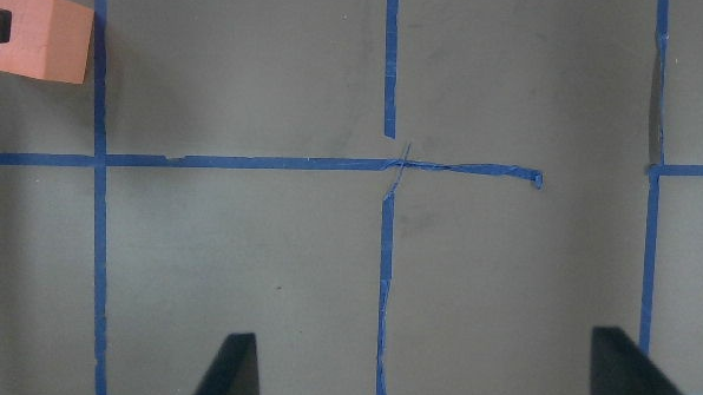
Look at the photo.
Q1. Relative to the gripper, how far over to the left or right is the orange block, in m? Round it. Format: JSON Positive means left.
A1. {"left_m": 0.26}

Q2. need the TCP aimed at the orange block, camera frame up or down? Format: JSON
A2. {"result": "up"}

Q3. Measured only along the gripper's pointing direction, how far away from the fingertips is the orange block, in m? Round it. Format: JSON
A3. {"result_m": 0.25}

